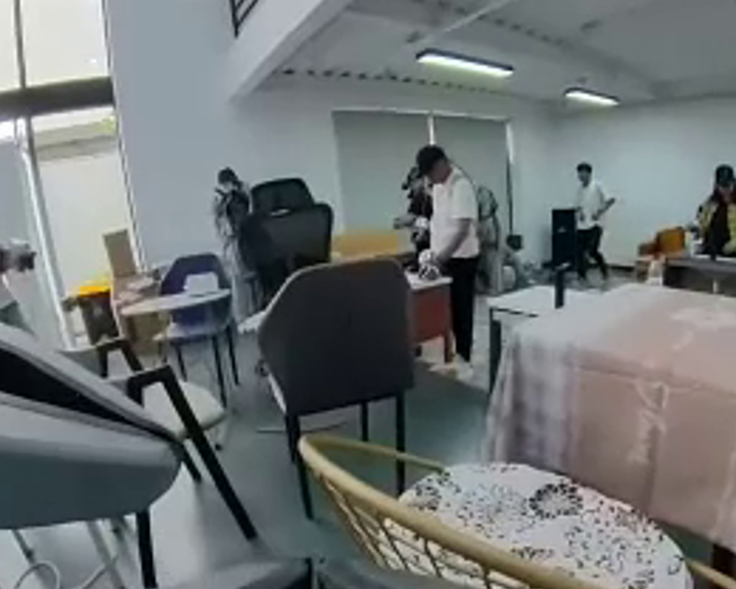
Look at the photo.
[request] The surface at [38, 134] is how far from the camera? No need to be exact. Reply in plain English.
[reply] By my estimate, the surface at [38, 134] is 348 cm from the camera.
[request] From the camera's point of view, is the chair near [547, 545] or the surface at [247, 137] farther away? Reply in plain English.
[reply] Of the surface at [247, 137] and the chair near [547, 545], the one sitting further away is the surface at [247, 137].
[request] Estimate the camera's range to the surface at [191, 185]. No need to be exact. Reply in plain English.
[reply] Along the camera's viewing axis, the surface at [191, 185] is 399 cm out.
